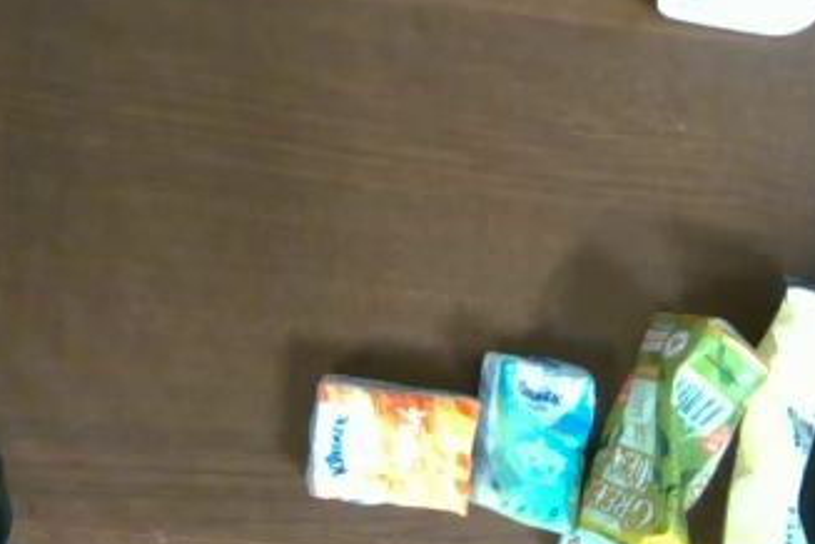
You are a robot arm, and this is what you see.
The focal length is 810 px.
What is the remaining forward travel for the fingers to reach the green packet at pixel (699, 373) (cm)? ~21.6 centimetres.
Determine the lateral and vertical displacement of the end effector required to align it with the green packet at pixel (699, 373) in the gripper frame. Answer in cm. Right 12.7 centimetres, down 16.0 centimetres.
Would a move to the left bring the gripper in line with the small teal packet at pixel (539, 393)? No.
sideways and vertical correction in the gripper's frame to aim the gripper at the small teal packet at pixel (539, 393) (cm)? Right 5.9 centimetres, down 17.9 centimetres.
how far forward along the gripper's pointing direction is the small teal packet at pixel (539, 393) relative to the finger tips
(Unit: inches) ~8.8 inches.
